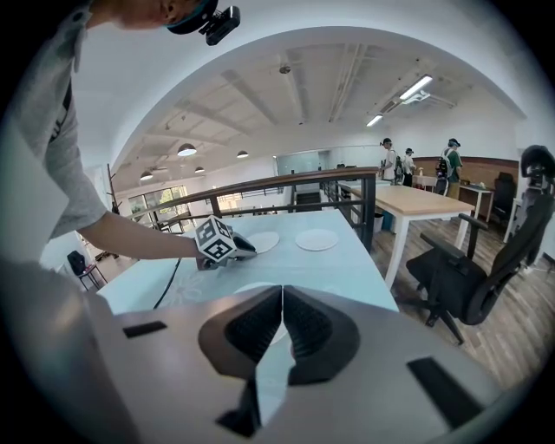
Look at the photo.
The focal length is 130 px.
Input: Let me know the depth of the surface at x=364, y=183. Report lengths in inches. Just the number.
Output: 34.6
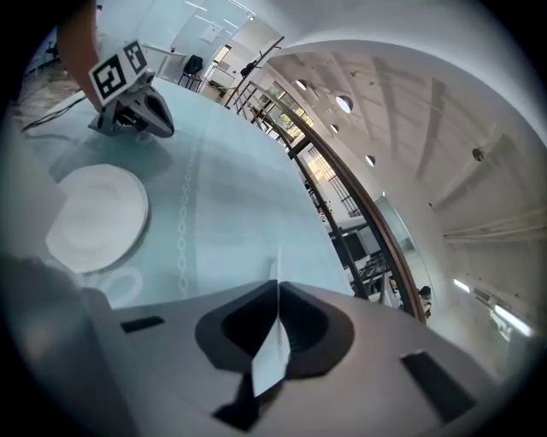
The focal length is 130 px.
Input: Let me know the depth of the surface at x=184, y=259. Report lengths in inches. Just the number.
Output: 5.9
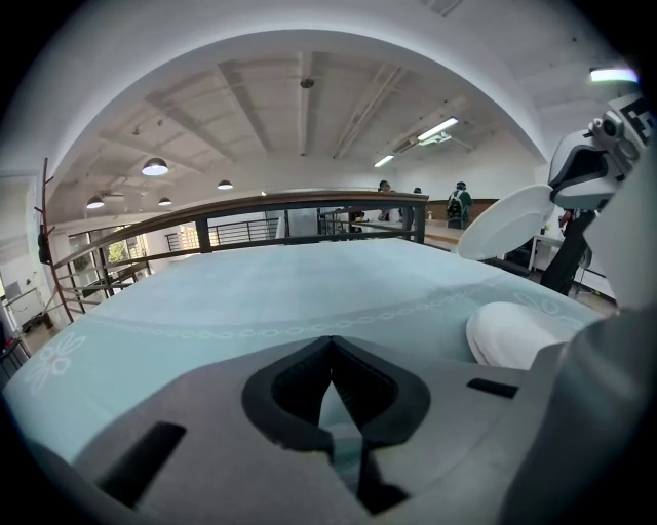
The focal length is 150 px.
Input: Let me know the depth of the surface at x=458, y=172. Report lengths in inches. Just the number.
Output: 133.1
